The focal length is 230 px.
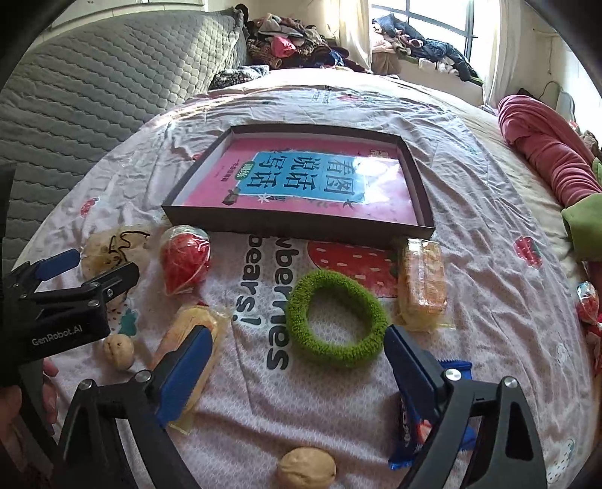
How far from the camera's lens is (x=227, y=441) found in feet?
0.382

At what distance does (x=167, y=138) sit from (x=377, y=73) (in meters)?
2.322

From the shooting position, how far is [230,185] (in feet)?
0.965

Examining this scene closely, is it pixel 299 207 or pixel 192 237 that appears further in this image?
pixel 299 207

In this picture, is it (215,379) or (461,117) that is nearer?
(215,379)

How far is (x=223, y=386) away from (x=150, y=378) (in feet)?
0.305

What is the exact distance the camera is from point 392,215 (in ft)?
0.814

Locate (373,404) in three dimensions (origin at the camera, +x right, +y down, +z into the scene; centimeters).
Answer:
(5.1, 9.6, 13.0)

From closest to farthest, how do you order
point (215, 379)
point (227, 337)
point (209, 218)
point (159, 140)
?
1. point (215, 379)
2. point (227, 337)
3. point (209, 218)
4. point (159, 140)

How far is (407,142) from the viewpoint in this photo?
35.6cm

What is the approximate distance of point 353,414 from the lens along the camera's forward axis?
0.417 feet

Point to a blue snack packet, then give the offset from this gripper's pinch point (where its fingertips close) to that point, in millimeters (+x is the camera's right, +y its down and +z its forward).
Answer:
(414,425), offset (69, 62, -27)

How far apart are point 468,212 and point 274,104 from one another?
1.695 feet

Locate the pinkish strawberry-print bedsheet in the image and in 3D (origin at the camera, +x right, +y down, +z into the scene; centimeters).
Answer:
[489,263], at (22.0, 0.1, 20.1)

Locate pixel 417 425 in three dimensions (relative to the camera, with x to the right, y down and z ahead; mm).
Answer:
(72, 98, 101)

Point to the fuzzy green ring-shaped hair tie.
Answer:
(335, 318)

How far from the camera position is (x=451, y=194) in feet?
0.899

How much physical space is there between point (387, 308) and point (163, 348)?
0.180 meters

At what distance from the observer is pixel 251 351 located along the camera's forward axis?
0.541 ft

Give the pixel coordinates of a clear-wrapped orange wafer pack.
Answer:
(189,318)

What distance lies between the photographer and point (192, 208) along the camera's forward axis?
0.229 m
